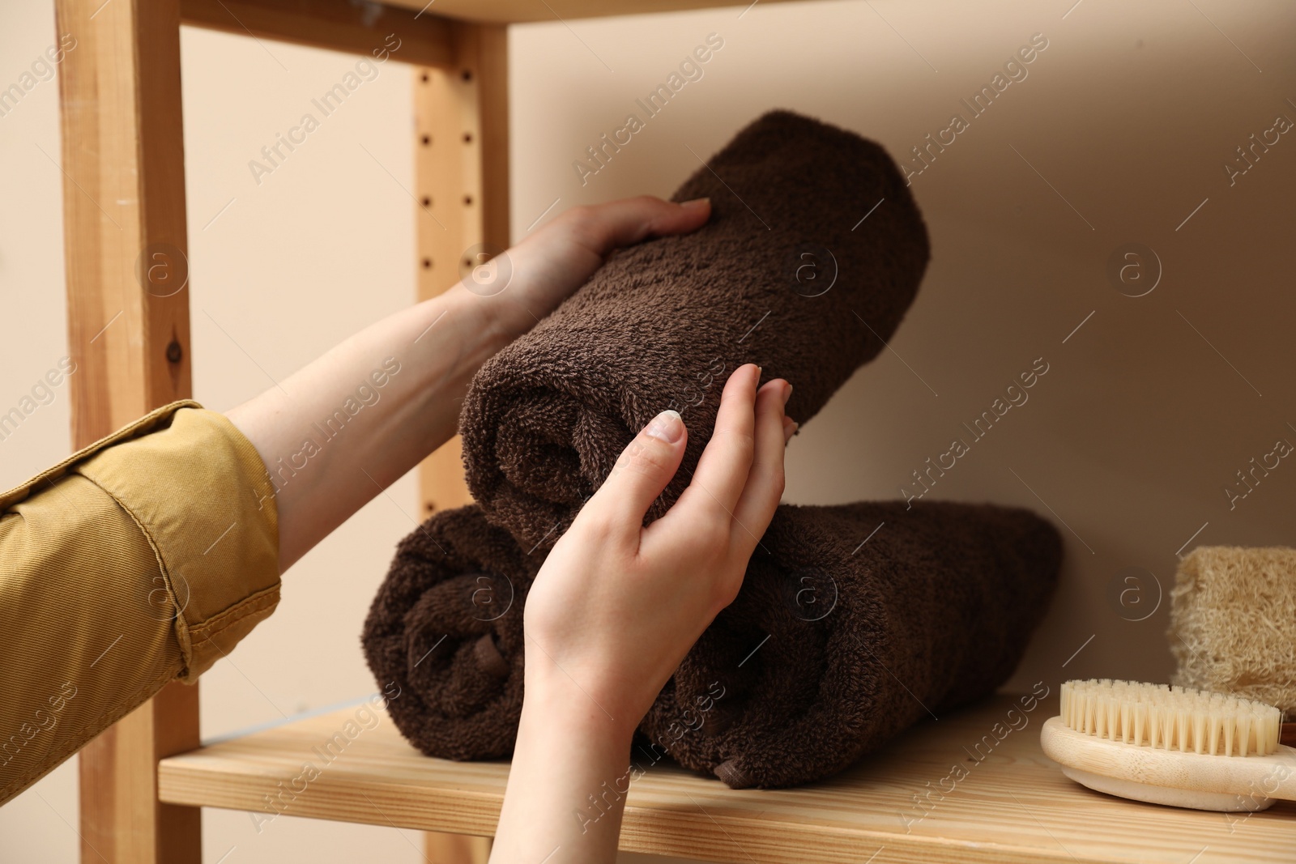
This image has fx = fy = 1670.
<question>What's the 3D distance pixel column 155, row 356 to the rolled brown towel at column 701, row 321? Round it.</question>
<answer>~13 in</answer>
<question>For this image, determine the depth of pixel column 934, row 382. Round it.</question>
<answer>About 46 in from the camera.</answer>
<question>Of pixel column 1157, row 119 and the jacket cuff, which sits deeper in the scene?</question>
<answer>I think pixel column 1157, row 119.</answer>
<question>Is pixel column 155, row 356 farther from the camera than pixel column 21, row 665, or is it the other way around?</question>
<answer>I'd go with pixel column 155, row 356.</answer>
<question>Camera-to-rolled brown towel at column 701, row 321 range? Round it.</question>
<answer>About 34 in from the camera.</answer>
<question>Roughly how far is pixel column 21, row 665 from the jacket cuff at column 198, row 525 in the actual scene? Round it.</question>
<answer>That's roughly 4 in.</answer>
